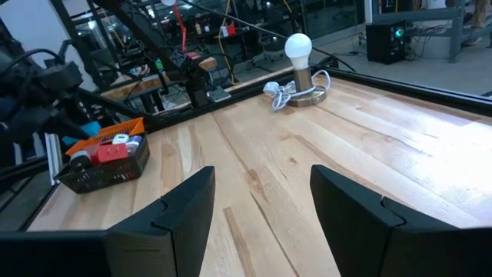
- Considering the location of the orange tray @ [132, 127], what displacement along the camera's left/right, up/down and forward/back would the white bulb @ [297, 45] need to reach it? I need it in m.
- Left: 0.398 m, down: 0.186 m, forward: 0.046 m.
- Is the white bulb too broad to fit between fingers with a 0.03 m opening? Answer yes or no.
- Yes.
